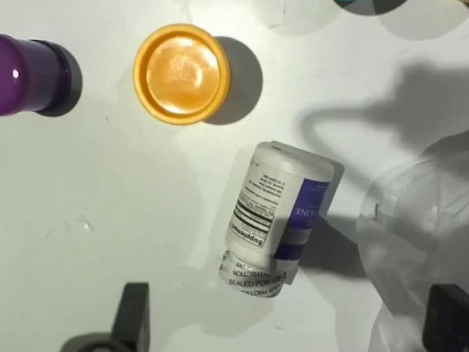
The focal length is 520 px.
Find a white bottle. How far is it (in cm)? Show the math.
Location: (278, 209)
Opposite edges: (234, 206), (310, 234)
Size in pixels = √((310 − 234)² + (234 − 206)²) = 81 px
Physical size ≈ 4.5 cm
Distance = focal length × physical size ÷ size in pixels = 520 × 4.5 ÷ 81 = 28.9 cm
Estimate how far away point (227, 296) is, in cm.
35.8
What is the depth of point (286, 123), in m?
0.316
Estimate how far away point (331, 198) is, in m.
0.322
